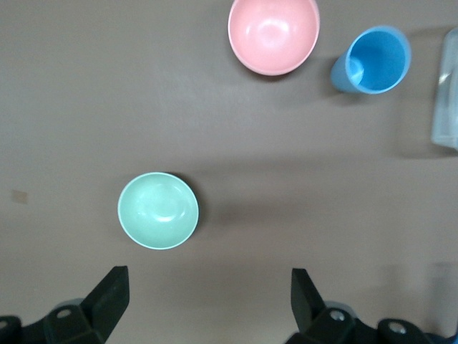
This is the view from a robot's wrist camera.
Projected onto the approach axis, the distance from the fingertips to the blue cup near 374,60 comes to 29.4 cm.
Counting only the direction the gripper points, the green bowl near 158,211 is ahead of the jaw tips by 35.2 cm.
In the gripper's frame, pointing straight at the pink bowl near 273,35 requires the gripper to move up.
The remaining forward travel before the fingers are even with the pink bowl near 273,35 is 32.3 cm.
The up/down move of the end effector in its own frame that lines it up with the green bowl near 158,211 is 5.2 cm down.
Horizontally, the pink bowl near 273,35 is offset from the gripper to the right.
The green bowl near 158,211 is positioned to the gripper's left.
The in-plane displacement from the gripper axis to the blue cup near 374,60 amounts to 24.1 cm right and 20.5 cm up.
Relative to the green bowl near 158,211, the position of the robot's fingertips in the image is lower.
